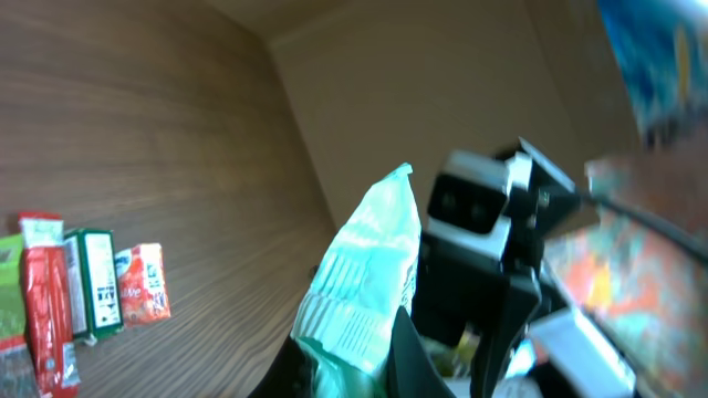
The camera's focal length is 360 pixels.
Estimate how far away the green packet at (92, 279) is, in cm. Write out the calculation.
Real size ≈ 9.6 cm
Edge pixels: (87, 229), (99, 339)
Size in the image = √((99 - 87)² + (339 - 229)²) = 111 px
Depth = focal length · real size / size in the image = 360 · 9.6 / 111 = 31.1 cm
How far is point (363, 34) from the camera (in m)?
0.947
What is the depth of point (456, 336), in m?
0.239
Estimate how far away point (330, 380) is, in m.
0.074
